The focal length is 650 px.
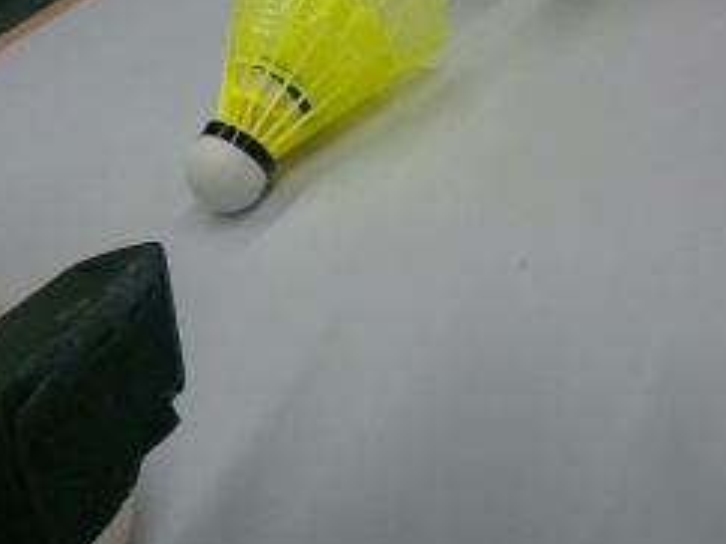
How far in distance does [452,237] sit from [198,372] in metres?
0.08

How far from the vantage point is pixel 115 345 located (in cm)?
7.9

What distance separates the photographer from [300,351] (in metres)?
0.18

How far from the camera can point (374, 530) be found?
0.449 feet

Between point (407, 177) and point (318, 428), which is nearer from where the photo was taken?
point (318, 428)

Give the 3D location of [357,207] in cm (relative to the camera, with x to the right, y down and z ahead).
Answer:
(-0.1, -2.1, 21.9)

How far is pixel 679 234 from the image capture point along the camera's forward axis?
0.17 metres

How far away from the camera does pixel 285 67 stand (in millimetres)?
223

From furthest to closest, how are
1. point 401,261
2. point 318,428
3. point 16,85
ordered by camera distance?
1. point 16,85
2. point 401,261
3. point 318,428

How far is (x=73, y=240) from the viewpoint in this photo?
25.1cm

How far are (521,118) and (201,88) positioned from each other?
160mm

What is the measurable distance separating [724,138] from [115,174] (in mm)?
230

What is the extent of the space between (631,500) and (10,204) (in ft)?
0.87

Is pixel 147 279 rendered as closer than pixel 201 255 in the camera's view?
Yes

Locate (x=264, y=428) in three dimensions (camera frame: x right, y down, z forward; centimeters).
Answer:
(-2.4, 4.0, 16.5)

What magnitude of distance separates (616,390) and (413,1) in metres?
0.17

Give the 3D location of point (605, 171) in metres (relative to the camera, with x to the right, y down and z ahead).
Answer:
(0.076, -0.031, 0.199)

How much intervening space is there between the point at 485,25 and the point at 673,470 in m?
0.22

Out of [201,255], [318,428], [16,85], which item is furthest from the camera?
[16,85]

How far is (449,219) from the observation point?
0.664 ft

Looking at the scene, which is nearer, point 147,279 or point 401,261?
point 147,279

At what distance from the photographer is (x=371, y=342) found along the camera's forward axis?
0.17 meters

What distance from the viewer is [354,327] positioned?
0.18 metres
